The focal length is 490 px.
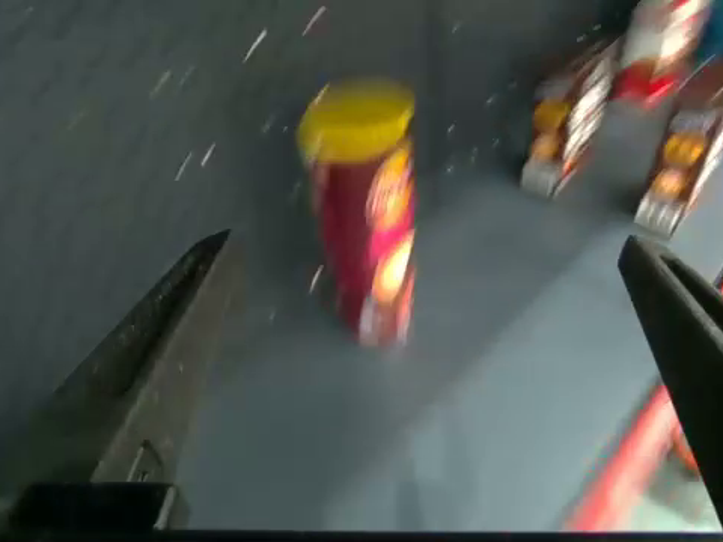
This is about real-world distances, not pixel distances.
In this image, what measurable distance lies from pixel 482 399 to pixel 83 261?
0.284 meters

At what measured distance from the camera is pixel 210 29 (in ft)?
0.859

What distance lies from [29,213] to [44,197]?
0.010m

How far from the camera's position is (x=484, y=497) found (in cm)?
32.5

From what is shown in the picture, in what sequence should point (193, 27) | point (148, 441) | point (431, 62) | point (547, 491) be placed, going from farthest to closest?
point (431, 62) → point (547, 491) → point (193, 27) → point (148, 441)

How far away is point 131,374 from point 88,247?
0.743 ft

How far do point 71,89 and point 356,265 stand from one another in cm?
21.5

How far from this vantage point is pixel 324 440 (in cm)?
36.4

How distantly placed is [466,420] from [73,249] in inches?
10.99

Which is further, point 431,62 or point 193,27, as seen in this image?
point 431,62

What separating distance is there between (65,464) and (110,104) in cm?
22.4

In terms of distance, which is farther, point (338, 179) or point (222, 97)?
point (338, 179)

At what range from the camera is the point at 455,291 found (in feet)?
1.490

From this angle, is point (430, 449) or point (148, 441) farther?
point (430, 449)

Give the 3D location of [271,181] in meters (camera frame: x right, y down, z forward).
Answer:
(-0.060, -0.061, 0.344)

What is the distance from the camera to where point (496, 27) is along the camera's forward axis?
424 millimetres

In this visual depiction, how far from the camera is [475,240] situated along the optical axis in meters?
0.498

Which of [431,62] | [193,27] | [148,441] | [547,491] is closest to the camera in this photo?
[148,441]

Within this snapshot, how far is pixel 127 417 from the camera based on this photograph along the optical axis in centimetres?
7.4

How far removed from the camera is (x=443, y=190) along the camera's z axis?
501 mm

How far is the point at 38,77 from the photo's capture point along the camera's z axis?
0.221m

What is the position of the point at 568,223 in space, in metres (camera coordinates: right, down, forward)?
(0.218, -0.050, 0.506)

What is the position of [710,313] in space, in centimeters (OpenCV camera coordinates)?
(7.0, 0.9, 9.4)
